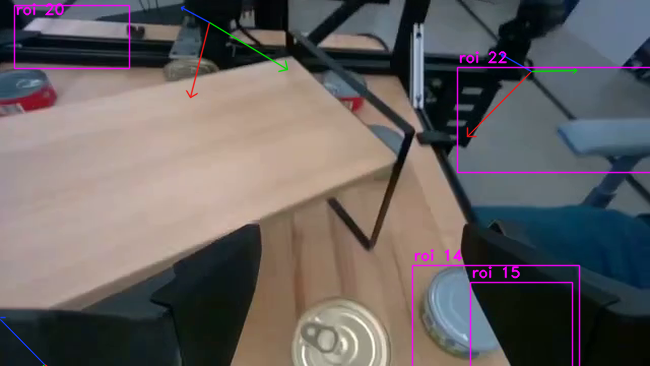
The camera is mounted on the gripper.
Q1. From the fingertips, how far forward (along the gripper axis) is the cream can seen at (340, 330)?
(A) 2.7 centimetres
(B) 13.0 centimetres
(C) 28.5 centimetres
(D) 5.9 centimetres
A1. (B) 13.0 centimetres

